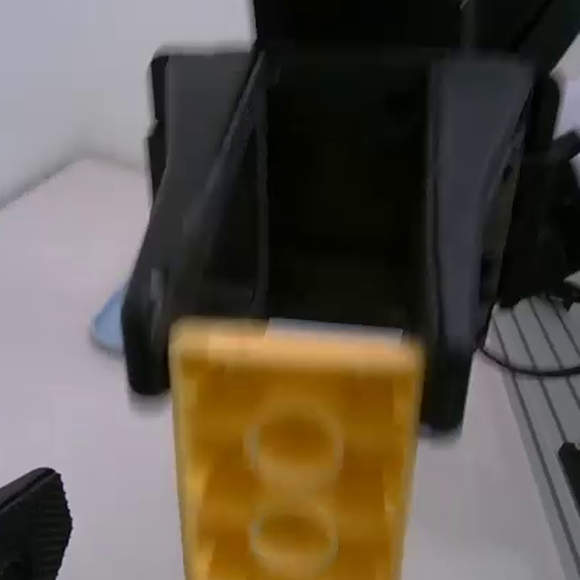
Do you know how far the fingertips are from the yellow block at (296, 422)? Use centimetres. About 2.8 cm.
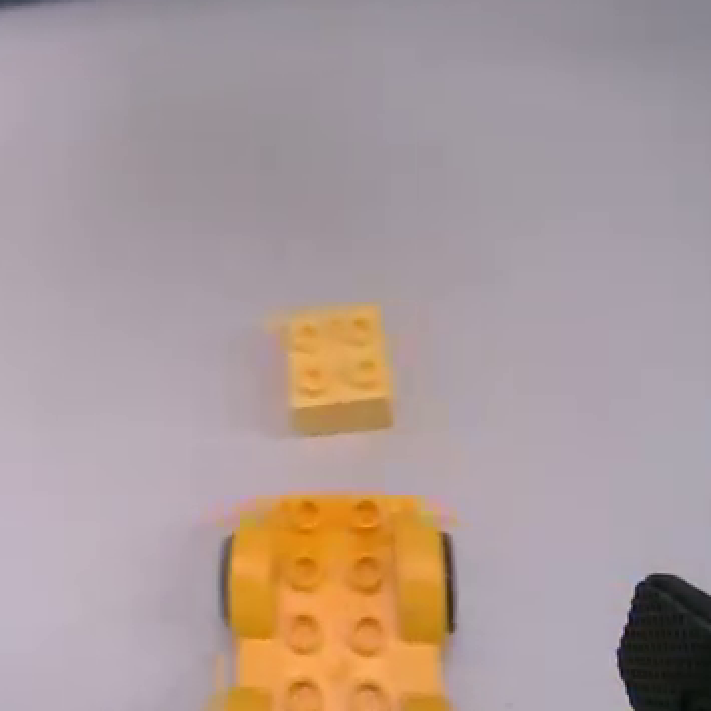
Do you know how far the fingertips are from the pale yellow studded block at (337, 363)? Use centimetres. About 16.4 cm.
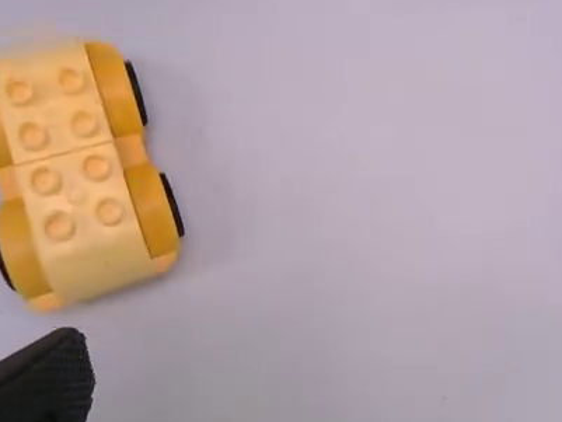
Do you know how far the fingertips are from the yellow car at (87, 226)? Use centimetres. About 12.5 cm.
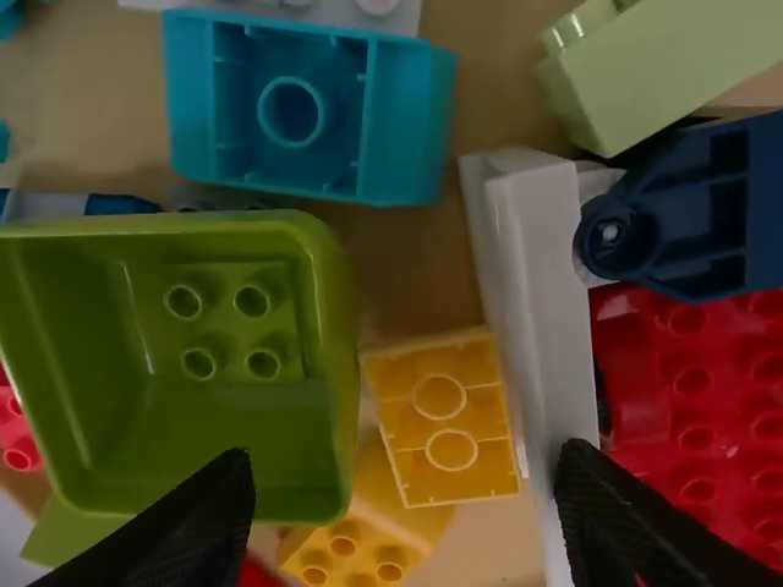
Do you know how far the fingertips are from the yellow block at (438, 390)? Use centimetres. About 2.2 cm.
